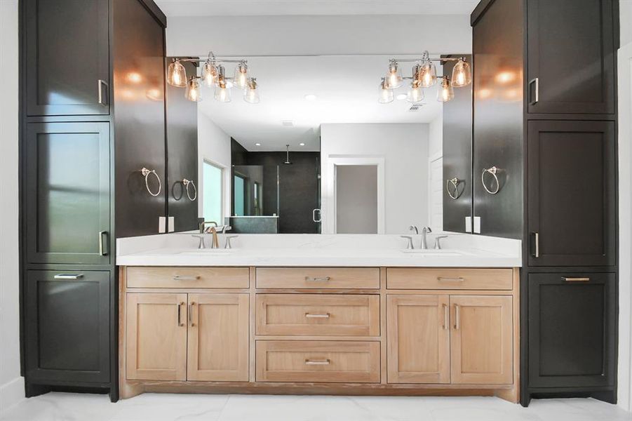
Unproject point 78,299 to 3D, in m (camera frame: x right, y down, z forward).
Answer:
(-1.31, 0.49, 1.91)

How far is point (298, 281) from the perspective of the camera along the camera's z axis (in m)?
1.94

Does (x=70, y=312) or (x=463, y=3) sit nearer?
(x=70, y=312)

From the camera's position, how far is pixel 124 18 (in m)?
1.99

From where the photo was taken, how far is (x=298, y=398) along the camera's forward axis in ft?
6.45

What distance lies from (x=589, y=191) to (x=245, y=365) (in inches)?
82.7

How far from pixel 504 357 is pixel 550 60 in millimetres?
1622

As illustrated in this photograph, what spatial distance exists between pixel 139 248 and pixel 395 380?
1.67 meters

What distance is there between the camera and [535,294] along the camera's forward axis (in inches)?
73.4

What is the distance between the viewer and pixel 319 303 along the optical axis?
1931 mm

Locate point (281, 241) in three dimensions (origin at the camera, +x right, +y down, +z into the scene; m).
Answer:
(-0.25, 0.22, 2.54)

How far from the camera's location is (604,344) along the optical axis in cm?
188

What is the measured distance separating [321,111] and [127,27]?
130 centimetres

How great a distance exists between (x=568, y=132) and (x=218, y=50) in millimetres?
2245

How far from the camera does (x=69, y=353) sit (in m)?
1.92

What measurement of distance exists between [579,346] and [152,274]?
2.37 m

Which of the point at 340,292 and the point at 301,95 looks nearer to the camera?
the point at 340,292

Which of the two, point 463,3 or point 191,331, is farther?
point 463,3

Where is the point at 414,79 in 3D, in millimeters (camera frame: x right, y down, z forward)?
(680, -899, 2387)

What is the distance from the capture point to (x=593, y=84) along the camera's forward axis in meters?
1.88

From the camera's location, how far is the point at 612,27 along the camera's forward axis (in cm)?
189
